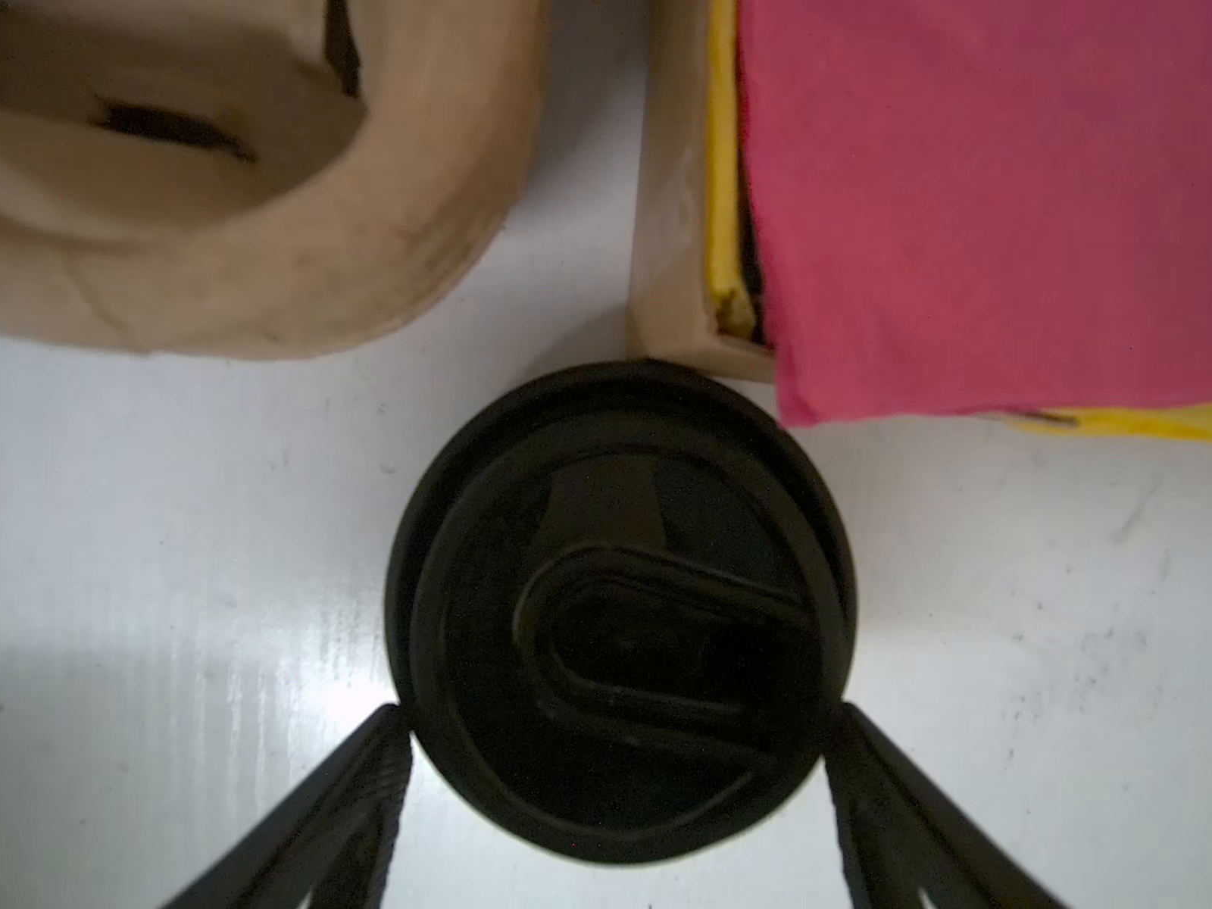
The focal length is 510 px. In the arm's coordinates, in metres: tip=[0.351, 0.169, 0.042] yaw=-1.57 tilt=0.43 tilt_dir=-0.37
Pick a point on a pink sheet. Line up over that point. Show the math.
Pink sheet: pixel (1037, 181)
Where the gripper would land: (591, 654)
Gap right in the picture ≈ 0.056 m
Gap up in the picture ≈ 0.086 m
Picture right, in the arm's axes = (cos(yaw), sin(yaw)) = (cos(-1.57), sin(-1.57)) = (0.001, -1.000)
Picture up, in the arm's axes = (-sin(yaw), cos(yaw)) = (1.000, 0.001)
Move = gap right × picture right + gap up × picture up = 0.056 × (0.001, -1.000) + 0.086 × (1.000, 0.001) = (0.086, -0.056) m
Goal = tip + move = (0.351, 0.169) + (0.086, -0.056) = (0.437, 0.113) m
Distance to move = √(0.086² + (-0.056)²) = 0.103 m
Lined up before moving (within 0.02 m)? 0.103 ≥ 0.02, so no
